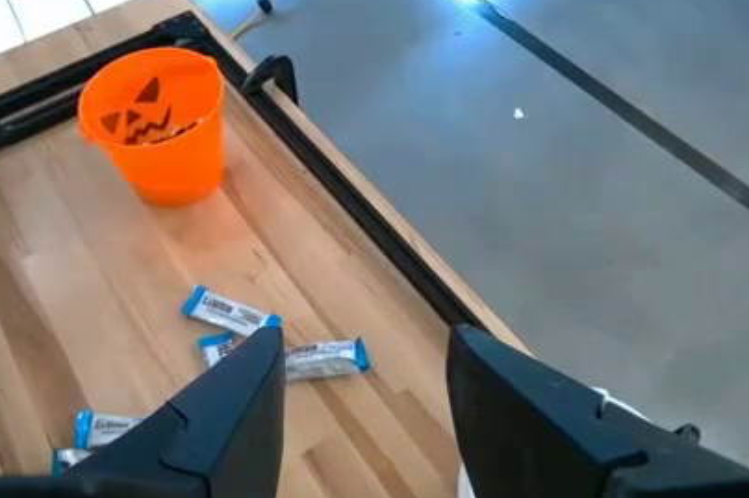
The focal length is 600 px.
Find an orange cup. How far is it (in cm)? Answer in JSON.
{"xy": [151, 99], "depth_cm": 68.4}
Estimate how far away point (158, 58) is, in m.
0.655
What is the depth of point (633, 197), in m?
1.728
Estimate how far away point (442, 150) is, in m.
1.863
